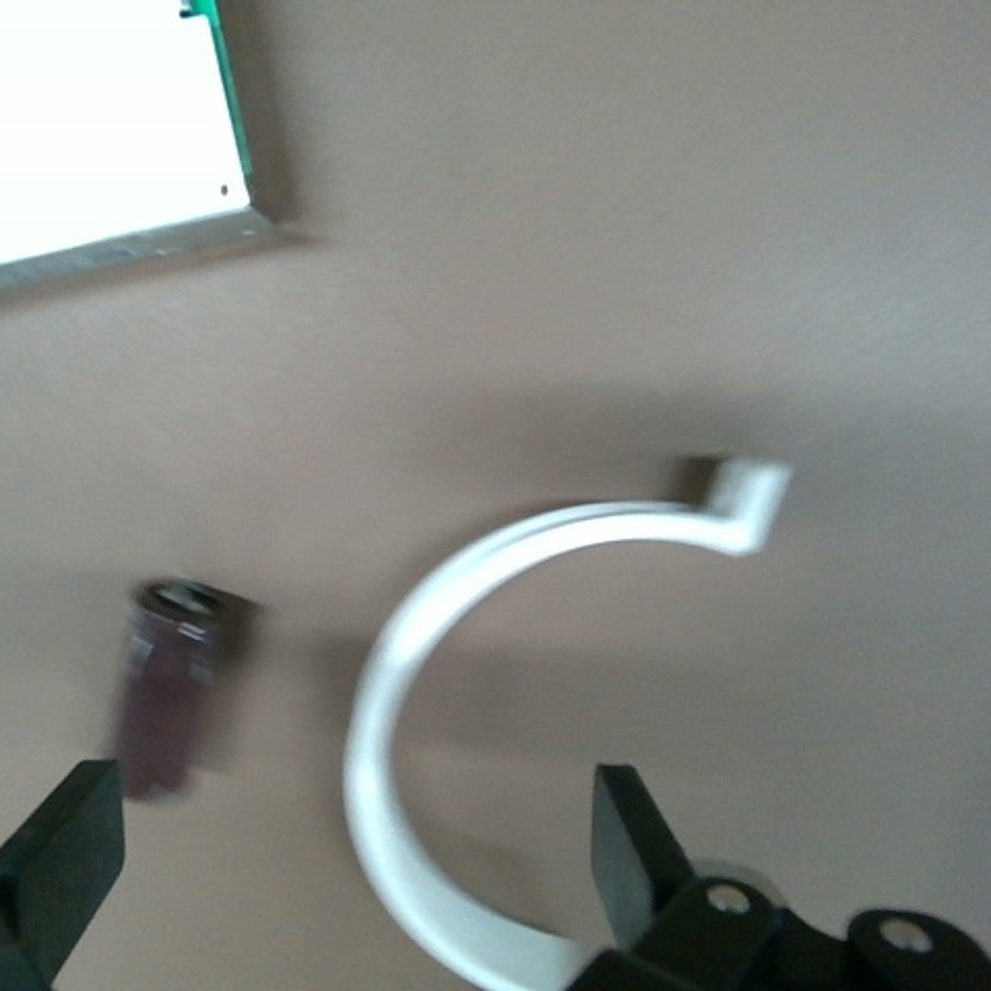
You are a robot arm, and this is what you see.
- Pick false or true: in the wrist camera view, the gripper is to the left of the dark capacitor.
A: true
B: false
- B
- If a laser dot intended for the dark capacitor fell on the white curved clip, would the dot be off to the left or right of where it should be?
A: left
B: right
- B
